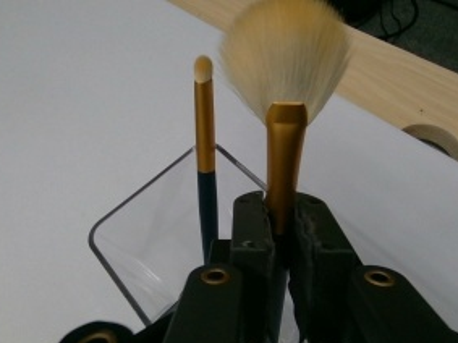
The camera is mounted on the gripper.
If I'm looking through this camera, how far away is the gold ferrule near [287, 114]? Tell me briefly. It's about 8.6 cm away.
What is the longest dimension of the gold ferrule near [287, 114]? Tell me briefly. My estimate is 3.4 cm.
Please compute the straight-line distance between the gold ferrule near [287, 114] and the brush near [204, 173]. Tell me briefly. Approximately 6.2 cm.
